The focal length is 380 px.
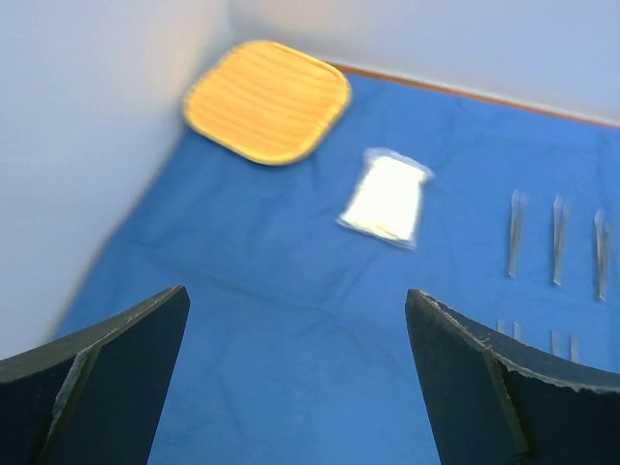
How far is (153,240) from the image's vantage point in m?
0.453

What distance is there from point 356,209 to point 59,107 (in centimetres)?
31.6

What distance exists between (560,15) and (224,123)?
441mm

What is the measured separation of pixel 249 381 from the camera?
0.381m

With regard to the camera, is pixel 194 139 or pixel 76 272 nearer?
pixel 76 272

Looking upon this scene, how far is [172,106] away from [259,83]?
12.6 cm

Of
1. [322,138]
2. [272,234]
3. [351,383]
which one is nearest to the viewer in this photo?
[351,383]

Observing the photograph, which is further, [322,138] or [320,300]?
[322,138]

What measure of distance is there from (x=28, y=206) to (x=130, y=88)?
0.172 meters

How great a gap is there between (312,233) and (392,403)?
0.669 feet

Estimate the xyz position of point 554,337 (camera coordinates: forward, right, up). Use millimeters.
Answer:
(400, 255, -109)

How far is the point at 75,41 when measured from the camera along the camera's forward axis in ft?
1.132

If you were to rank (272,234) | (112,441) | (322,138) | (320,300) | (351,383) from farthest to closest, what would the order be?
1. (322,138)
2. (272,234)
3. (320,300)
4. (351,383)
5. (112,441)

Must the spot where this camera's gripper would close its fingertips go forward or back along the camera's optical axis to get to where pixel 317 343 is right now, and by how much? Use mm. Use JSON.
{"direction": "forward", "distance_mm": 249}

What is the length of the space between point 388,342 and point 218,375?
180 mm

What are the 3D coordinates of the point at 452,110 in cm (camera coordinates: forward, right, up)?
(54.1, 19.7, 18.0)

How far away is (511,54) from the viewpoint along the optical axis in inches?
20.05

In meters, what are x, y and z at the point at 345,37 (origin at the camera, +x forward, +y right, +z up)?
(0.564, 0.044, 0.298)

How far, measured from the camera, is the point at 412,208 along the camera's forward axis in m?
0.444

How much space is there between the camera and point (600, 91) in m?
0.516

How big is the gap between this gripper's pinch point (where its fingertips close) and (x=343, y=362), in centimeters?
26.6

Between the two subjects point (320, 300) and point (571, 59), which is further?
point (571, 59)

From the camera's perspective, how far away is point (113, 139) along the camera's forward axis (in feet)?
1.403

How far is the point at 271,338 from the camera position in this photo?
400 millimetres

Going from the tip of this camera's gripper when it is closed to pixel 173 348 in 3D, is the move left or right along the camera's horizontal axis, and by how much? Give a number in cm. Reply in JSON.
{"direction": "left", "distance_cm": 4.3}

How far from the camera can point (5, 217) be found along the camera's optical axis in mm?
329

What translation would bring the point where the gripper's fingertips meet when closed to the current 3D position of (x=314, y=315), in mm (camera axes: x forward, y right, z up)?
(263, 6, -62)
